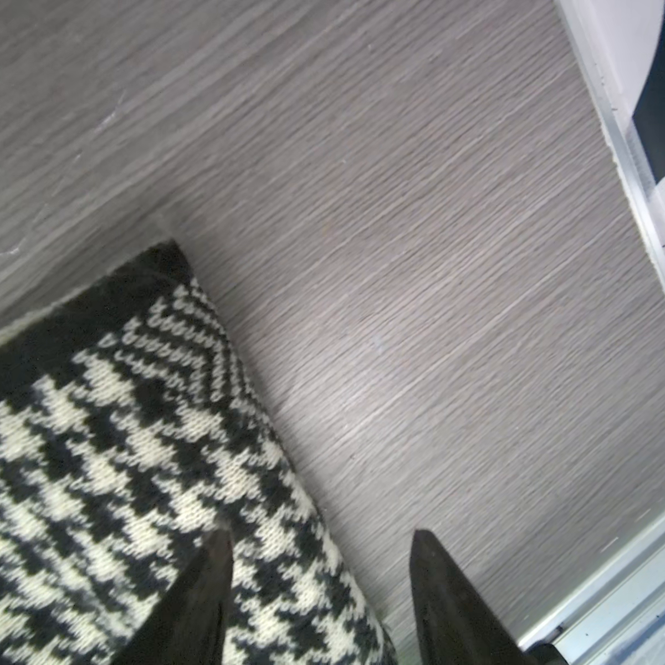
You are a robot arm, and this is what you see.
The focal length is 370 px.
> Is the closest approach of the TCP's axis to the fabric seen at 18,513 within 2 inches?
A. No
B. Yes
A. No
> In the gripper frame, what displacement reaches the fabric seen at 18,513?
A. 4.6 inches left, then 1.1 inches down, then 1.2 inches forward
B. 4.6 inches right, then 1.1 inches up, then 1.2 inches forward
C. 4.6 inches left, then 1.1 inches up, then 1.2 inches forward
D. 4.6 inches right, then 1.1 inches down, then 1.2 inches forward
A. 4.6 inches left, then 1.1 inches down, then 1.2 inches forward
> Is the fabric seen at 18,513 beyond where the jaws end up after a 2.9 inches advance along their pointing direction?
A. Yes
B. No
B. No
